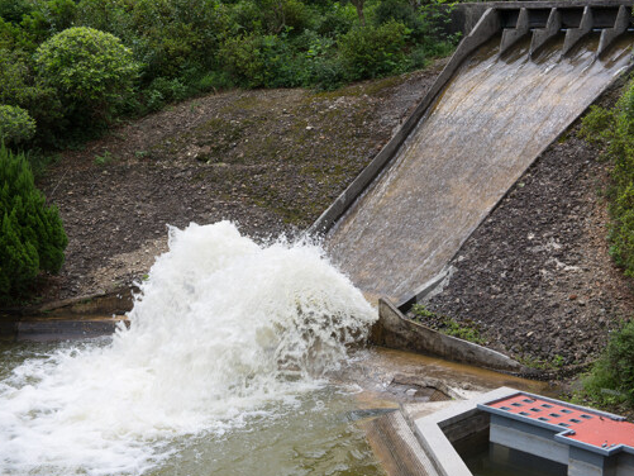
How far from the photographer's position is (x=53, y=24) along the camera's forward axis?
621 inches

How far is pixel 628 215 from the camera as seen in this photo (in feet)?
25.2

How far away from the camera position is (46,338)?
30.0 feet

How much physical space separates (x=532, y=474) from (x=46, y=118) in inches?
431

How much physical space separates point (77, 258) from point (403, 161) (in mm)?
5167

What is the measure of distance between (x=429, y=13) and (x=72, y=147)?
26.5 ft

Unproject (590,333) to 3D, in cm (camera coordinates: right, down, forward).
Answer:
(275, 96, 729)

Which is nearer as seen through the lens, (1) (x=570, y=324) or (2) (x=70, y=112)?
(1) (x=570, y=324)

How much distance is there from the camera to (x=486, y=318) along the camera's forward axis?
26.3ft

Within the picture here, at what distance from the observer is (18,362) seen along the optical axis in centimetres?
825

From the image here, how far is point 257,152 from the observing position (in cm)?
1290

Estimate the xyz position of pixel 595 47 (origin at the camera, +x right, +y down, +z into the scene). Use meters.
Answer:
(4.88, -3.34, 12.68)

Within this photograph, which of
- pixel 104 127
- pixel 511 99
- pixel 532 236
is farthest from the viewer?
pixel 104 127

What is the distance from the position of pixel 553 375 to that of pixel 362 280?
3231mm

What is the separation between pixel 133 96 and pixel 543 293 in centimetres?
1009

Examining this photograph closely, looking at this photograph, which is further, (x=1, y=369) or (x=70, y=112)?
(x=70, y=112)

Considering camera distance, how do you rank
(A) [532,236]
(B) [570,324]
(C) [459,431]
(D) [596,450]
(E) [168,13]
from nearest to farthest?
(D) [596,450] → (C) [459,431] → (B) [570,324] → (A) [532,236] → (E) [168,13]

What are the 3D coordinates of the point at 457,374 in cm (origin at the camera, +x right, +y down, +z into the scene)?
(144, 139, 745)

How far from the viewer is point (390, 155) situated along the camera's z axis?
467 inches

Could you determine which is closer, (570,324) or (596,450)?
(596,450)

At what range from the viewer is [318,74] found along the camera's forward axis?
1462cm

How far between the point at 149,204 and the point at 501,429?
7808 mm

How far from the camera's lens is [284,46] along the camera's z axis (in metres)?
15.9
